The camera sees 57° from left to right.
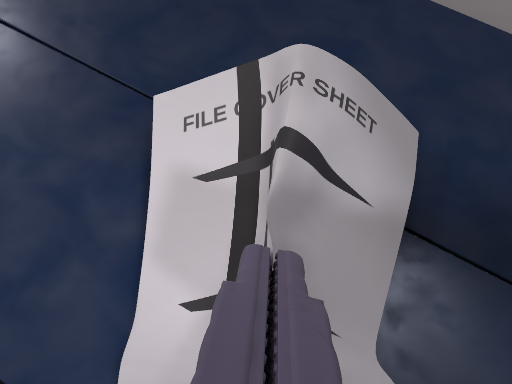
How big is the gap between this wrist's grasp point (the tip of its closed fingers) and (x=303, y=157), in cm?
6.1

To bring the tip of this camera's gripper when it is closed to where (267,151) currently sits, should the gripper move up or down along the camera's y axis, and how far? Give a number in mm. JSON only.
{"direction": "up", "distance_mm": 57}

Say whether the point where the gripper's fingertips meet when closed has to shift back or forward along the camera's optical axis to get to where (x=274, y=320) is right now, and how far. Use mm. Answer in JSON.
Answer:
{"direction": "back", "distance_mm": 64}

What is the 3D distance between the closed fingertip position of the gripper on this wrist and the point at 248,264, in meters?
0.03

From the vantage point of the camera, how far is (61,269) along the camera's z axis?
26.9 cm

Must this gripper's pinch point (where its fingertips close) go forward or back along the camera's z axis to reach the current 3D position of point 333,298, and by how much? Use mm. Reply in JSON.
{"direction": "forward", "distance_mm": 37}

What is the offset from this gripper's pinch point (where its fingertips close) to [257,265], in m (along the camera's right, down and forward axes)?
(-0.005, -0.008, -0.028)

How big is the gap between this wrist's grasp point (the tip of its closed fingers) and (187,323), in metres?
0.05

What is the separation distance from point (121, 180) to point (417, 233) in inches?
7.62

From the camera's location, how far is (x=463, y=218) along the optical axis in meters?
0.32

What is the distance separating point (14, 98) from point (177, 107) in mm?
122

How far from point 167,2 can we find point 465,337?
13.21 inches

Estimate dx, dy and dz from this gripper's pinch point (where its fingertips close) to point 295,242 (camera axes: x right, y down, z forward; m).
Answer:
(0.014, -0.011, 0.026)

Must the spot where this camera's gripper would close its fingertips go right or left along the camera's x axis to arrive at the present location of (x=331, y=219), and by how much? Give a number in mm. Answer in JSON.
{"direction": "right", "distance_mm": 34}

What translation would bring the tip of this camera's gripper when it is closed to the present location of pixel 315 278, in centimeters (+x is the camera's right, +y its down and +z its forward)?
(2.4, 0.8, 3.0)

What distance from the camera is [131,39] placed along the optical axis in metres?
0.37

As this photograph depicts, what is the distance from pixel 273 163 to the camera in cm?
23.7

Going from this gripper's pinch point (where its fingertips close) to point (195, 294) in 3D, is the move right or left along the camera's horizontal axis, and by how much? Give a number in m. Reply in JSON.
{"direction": "left", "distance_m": 0.036}

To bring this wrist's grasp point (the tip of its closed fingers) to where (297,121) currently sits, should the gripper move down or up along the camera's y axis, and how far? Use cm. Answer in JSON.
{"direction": "up", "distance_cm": 7.1}

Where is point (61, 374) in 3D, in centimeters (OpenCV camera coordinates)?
(-9.9, 9.3, 24.1)
